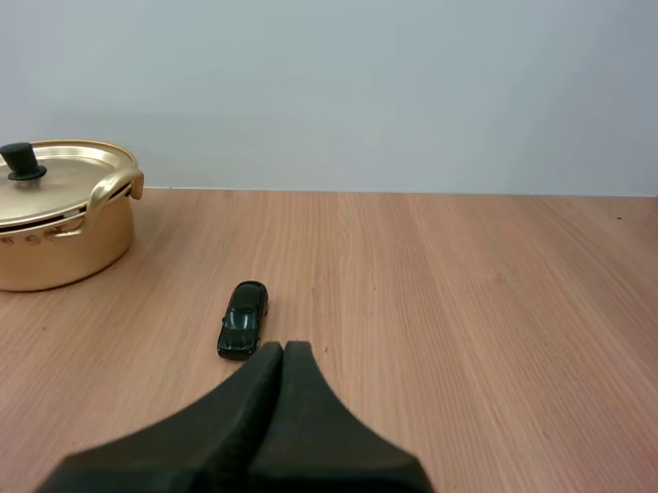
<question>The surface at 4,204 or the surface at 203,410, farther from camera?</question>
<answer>the surface at 4,204</answer>
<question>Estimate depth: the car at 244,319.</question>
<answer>278 mm</answer>
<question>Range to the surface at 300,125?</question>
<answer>439 mm</answer>
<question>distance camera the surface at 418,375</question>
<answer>265 mm</answer>
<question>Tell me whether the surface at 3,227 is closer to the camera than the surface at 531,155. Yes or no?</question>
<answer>yes</answer>
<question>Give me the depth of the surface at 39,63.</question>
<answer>399 mm</answer>
